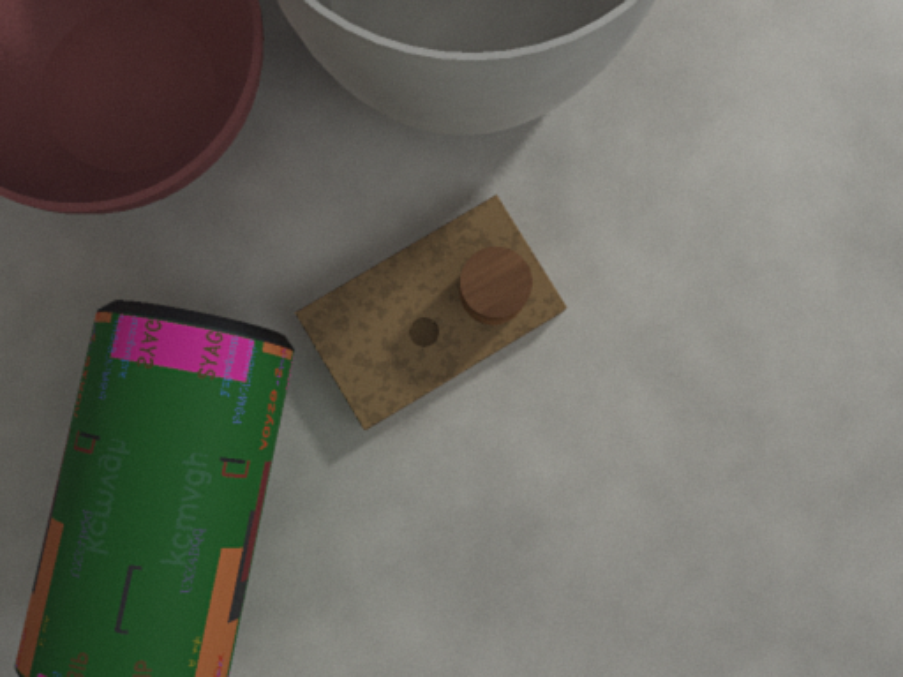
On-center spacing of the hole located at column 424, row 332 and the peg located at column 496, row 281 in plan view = 0.030 m
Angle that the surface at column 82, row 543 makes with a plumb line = 70 degrees
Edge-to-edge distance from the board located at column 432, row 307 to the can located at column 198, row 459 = 0.010 m
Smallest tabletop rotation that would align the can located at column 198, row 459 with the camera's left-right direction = 80 degrees
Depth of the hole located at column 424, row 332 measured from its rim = 0.006 m
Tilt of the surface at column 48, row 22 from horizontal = 46 degrees
